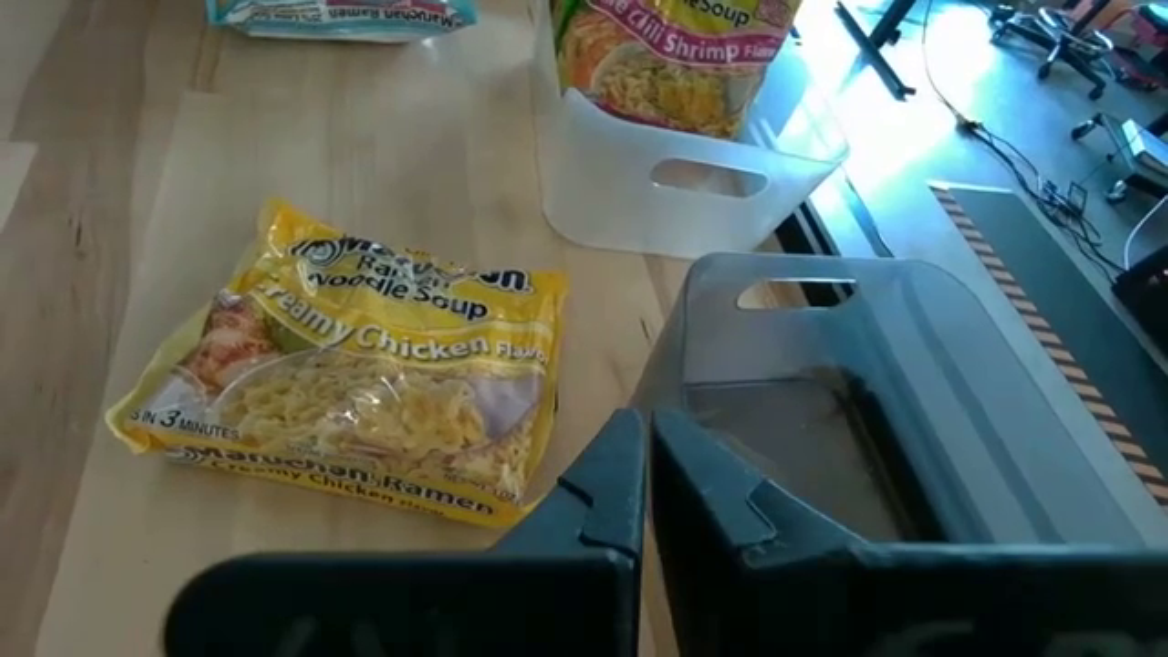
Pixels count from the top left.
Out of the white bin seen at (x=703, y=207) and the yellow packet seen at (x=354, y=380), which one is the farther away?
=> The white bin lies farther out.
